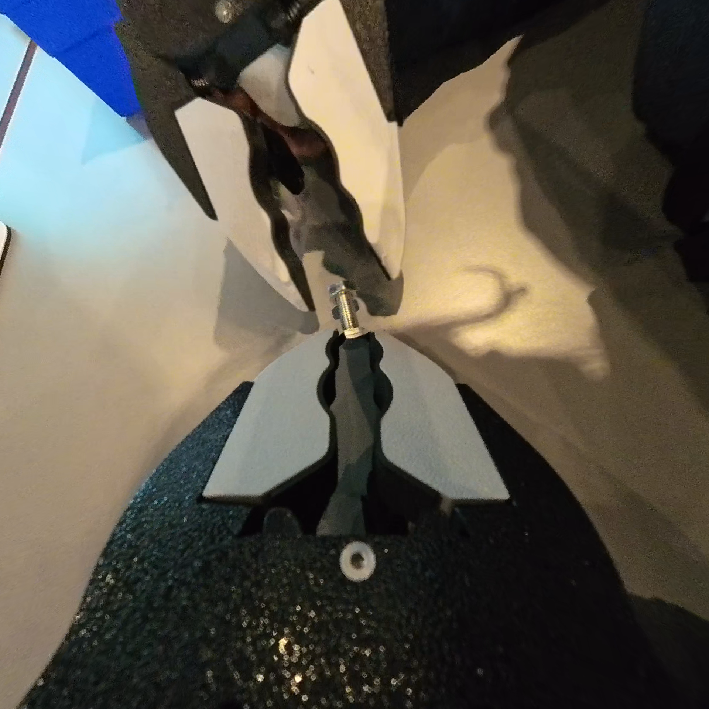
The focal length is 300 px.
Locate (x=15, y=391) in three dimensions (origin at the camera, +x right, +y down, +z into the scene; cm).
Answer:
(-23.6, 2.6, 20.7)

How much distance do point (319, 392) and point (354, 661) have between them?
6.0 centimetres

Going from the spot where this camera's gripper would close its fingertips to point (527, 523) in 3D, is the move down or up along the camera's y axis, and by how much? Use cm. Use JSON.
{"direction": "down", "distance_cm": 4.2}

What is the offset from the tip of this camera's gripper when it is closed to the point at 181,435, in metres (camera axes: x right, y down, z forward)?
(-0.095, 0.053, 0.019)

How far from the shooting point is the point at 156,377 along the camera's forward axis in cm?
18.0

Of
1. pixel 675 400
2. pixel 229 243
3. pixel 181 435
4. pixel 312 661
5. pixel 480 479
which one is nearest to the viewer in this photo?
pixel 312 661

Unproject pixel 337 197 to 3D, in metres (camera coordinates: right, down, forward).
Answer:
(-0.010, -0.097, 0.184)

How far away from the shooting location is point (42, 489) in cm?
17.6

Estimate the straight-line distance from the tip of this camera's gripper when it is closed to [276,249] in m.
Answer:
0.05

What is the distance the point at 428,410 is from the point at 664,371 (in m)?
0.10

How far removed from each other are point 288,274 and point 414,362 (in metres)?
0.07

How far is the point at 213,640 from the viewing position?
0.136ft

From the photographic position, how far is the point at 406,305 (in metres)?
0.15

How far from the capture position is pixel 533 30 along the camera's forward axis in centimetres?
18.1

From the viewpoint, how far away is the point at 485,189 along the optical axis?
0.522 ft

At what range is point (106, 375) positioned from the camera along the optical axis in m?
0.19

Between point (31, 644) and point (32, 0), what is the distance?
38.6cm

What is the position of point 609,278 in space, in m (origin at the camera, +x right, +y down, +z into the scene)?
(0.112, -0.033, 0.131)

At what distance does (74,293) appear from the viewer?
222mm

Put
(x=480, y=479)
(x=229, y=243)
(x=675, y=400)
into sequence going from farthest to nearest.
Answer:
(x=229, y=243) → (x=675, y=400) → (x=480, y=479)

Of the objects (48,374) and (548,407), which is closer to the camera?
(548,407)

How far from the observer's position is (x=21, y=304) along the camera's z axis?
235mm

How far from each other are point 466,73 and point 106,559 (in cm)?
27.4

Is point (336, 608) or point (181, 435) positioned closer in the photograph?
point (336, 608)

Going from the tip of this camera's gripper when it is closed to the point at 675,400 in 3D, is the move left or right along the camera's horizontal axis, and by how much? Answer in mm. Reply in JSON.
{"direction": "right", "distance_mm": 121}
